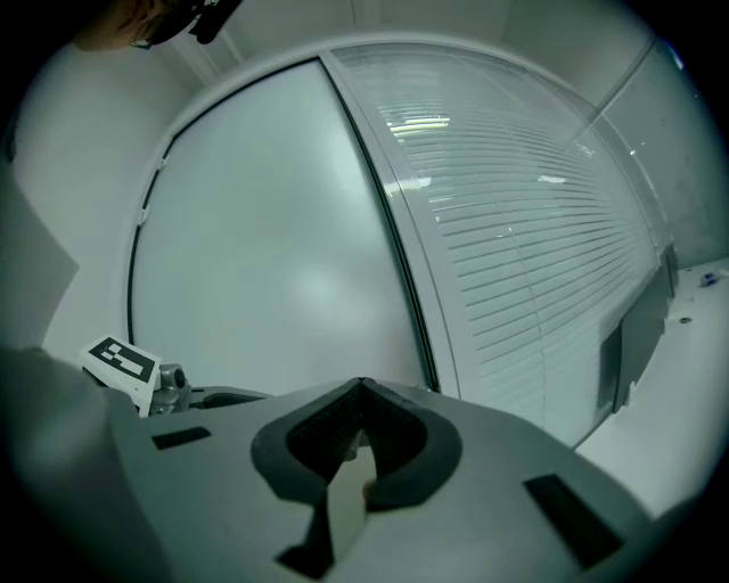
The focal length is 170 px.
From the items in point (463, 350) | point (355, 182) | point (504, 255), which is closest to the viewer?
point (463, 350)

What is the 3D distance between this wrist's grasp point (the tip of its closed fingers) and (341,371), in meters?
0.154

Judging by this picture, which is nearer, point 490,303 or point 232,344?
point 490,303

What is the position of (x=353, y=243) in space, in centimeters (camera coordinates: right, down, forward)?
(-1.5, -7.6, 26.4)

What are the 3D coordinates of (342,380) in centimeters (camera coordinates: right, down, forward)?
(-3.2, 13.5, 24.1)

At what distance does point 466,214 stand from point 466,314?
164 millimetres

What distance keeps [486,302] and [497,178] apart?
0.814ft

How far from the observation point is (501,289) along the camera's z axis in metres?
0.225

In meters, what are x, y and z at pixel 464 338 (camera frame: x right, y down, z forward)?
(0.128, 0.060, 0.196)

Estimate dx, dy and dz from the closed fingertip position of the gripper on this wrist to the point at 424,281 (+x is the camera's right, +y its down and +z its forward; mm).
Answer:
(85, -65, 107)

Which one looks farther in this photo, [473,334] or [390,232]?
[390,232]

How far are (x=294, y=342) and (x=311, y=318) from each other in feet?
0.158

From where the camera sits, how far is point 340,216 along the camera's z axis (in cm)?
27.1

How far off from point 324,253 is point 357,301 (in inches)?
3.66

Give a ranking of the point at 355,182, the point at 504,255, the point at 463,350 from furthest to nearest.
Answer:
the point at 355,182 → the point at 504,255 → the point at 463,350

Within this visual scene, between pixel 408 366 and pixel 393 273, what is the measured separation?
5.42 inches

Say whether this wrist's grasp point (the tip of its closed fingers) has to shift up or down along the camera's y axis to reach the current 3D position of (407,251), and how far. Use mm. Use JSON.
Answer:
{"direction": "up", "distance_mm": 107}

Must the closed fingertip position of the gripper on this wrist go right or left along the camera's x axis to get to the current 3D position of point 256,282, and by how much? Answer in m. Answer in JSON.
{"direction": "left", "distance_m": 0.178}

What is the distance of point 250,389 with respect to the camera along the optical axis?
0.808 feet

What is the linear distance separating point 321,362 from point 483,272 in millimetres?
282

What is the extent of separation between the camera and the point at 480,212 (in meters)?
0.242

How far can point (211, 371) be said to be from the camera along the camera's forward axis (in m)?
0.264

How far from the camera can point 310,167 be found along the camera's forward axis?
29.1cm

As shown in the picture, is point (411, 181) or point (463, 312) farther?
point (411, 181)

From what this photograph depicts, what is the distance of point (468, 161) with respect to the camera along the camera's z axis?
25.6 centimetres

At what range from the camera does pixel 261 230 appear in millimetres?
284

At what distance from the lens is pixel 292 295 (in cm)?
26.3
